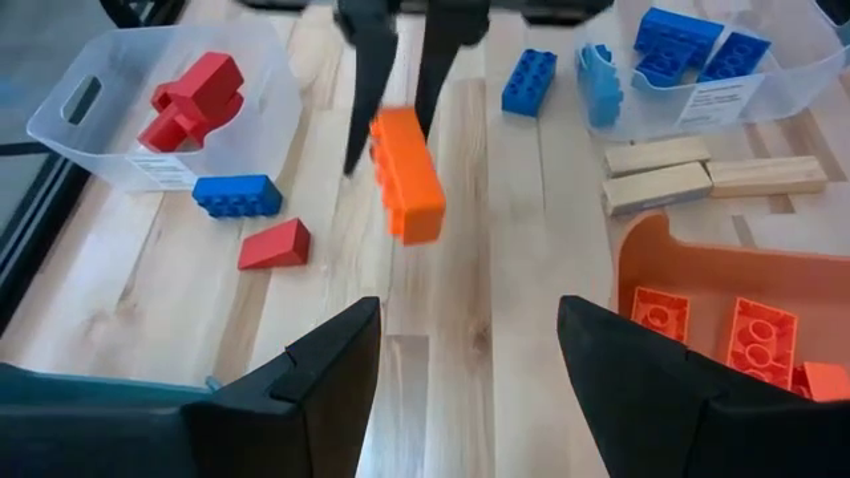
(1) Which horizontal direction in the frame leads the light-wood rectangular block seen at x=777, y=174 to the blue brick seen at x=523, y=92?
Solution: Left.
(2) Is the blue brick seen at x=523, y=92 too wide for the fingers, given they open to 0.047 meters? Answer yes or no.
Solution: No.
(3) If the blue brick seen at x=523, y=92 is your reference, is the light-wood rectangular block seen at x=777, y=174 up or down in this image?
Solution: Down.
